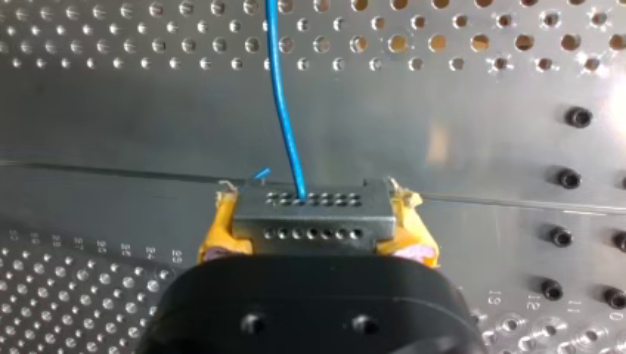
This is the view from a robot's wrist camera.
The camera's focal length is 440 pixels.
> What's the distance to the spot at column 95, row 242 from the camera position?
Looks like 12.4 in.
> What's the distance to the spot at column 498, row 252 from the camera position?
Looks like 9.4 in.
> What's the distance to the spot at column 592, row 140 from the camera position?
Looks like 8.4 in.
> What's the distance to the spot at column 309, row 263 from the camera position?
Looks like 3.4 in.
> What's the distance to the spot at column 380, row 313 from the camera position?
Looks like 3.0 in.
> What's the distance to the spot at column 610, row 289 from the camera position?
Looks like 9.0 in.
